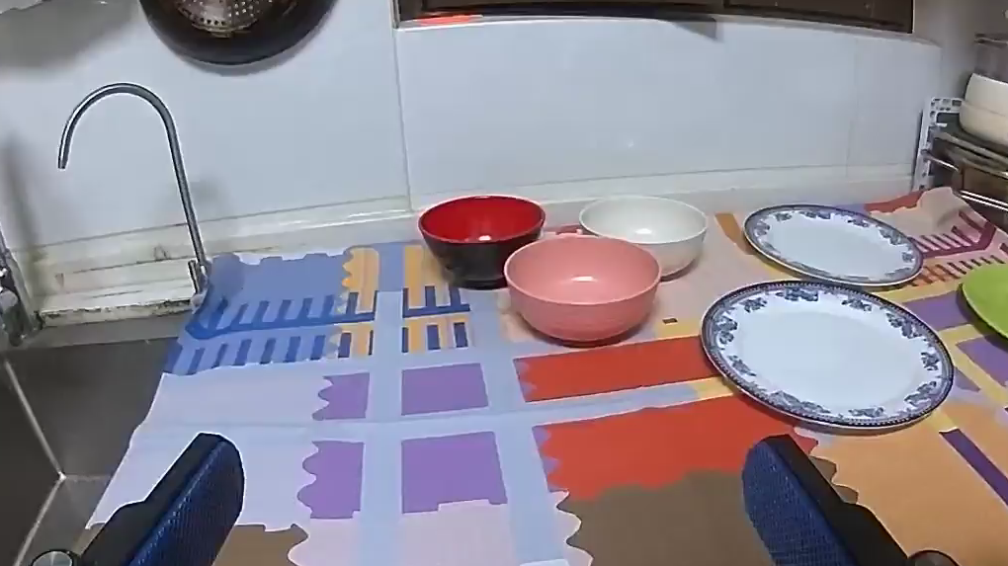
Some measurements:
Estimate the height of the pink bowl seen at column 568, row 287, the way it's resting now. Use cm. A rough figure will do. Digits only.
5

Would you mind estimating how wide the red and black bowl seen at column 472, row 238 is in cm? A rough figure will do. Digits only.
9

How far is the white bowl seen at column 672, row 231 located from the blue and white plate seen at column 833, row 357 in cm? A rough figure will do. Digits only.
23

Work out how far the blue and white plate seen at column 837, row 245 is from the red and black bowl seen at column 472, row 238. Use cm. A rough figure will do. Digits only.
42

